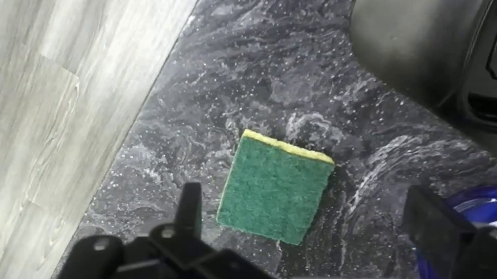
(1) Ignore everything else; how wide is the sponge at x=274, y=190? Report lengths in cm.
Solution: 7.2 cm or so.
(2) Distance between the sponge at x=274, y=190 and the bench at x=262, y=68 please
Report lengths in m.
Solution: approx 0.091 m
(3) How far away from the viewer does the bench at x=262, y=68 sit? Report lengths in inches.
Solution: I'd say 10.4 in.
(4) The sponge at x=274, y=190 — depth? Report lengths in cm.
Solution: Somewhere near 28.4 cm.
